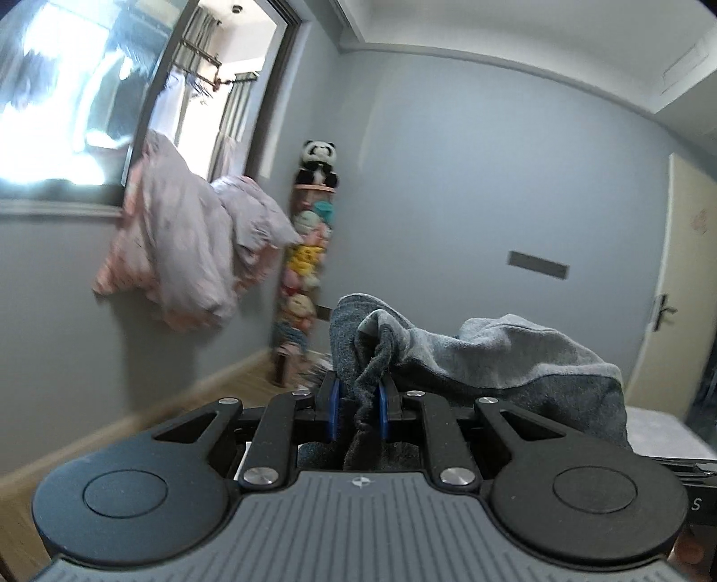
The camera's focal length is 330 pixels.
- the surface at (x=267, y=318) camera range (m): 2.11
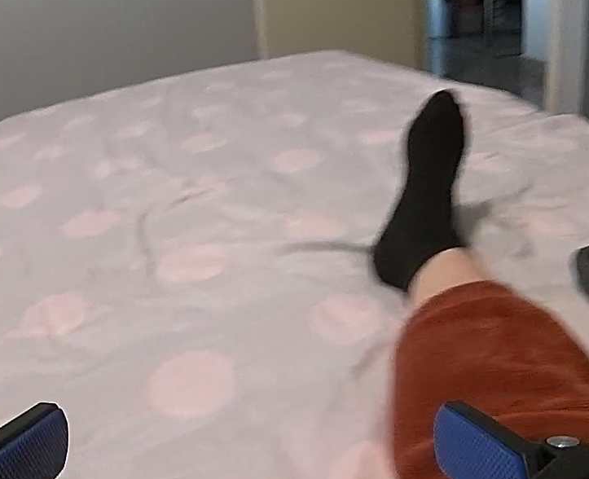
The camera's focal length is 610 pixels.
- the surface at (x=2, y=412) camera range (m): 0.42
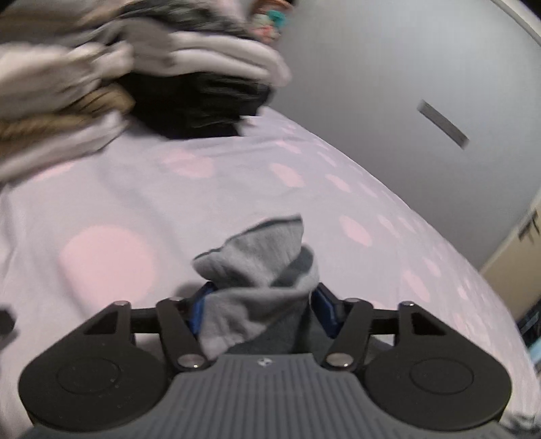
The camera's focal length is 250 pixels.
- the surface at (x=471, y=236) camera range (m): 1.36
